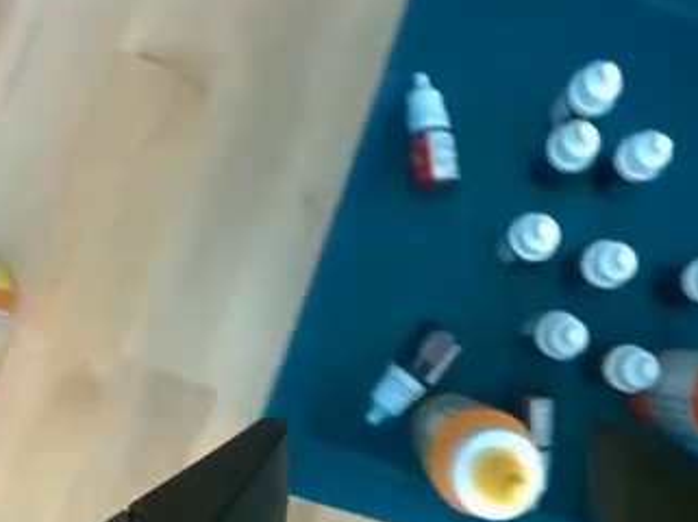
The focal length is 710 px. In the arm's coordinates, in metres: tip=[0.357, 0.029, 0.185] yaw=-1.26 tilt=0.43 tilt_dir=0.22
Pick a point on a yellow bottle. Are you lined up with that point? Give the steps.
Yellow bottle: at (481, 457)
Going straight down, the gripper lands at: (394, 412)
Gap right in the picture ≈ 0.021 m
Gap up in the picture ≈ -0.010 m
Picture right, in the arm's axes = (cos(yaw), sin(yaw)) = (cos(-1.26), sin(-1.26)) = (0.306, -0.952)
Picture up, in the arm's axes = (-sin(yaw), cos(yaw)) = (0.952, 0.306)
Move = gap right · picture right + gap up · picture up = 0.021 · (0.306, -0.952) + (-0.010) · (0.952, 0.306) = (-0.003, -0.023) m
Target = tip + move = (0.357, 0.029) + (-0.003, -0.023) = (0.354, 0.006) m
Distance to move = √((-0.003)² + (-0.023)²) = 0.023 m
Lined up (within 0.02 m)? 0.023 ≥ 0.02, so no
